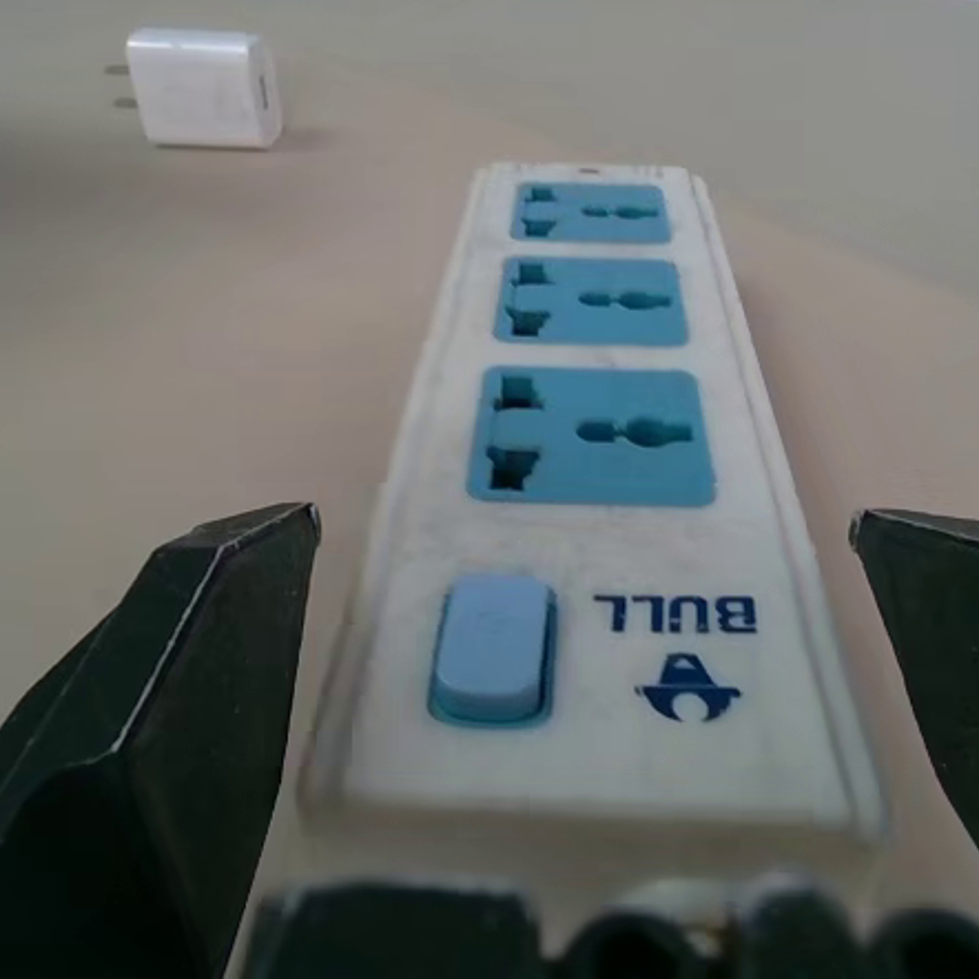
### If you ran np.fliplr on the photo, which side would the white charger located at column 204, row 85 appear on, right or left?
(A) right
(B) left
(A) right

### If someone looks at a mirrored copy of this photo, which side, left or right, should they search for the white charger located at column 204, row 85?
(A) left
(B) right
(B) right

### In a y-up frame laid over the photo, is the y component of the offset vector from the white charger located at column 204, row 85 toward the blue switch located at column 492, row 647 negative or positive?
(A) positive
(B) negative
(B) negative

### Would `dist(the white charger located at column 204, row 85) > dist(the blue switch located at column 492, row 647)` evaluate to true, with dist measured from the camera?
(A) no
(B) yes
(B) yes

